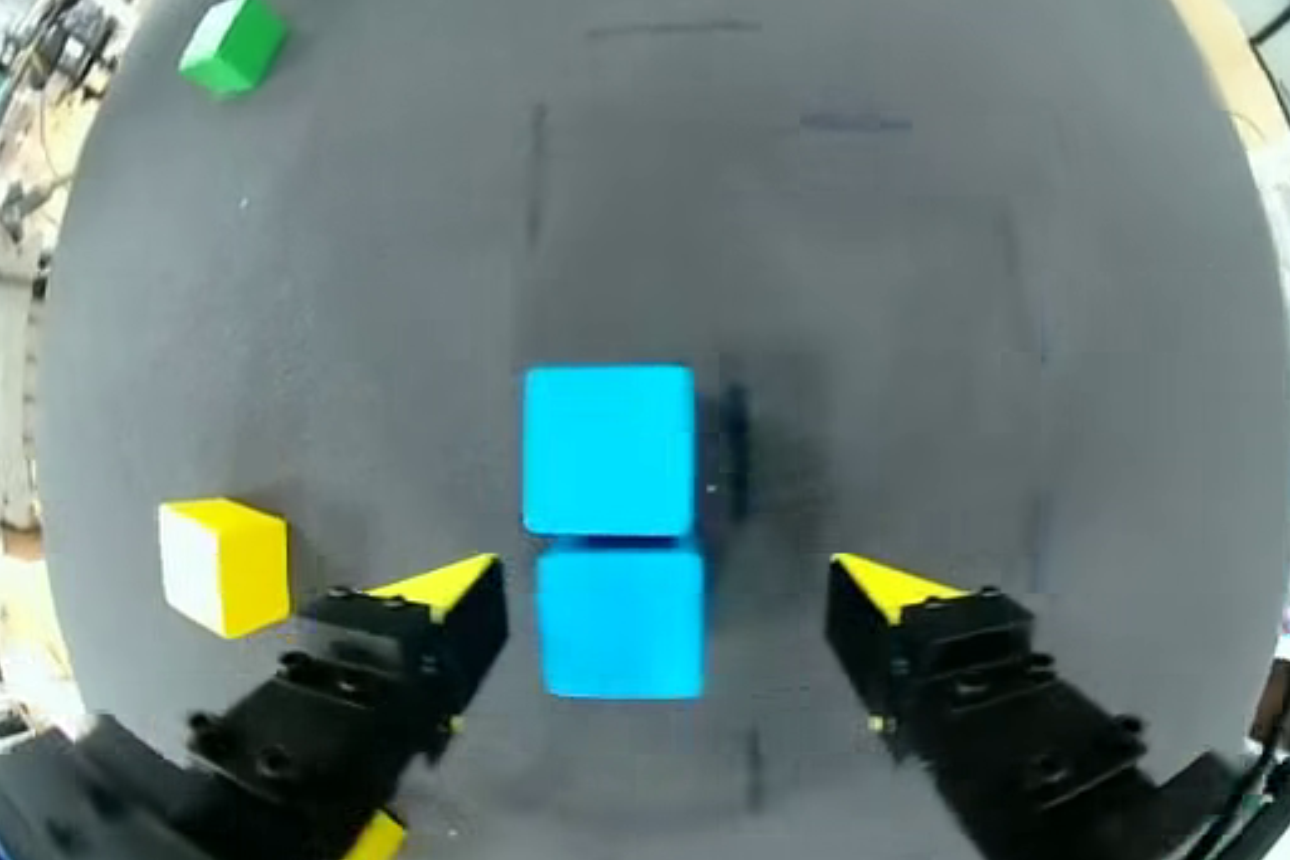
Input: the plain blue cube seen at [609, 431], width
Use millimeters. A rough figure will do. Answer in a sentence.
Output: The width of the plain blue cube seen at [609, 431] is 31 mm.
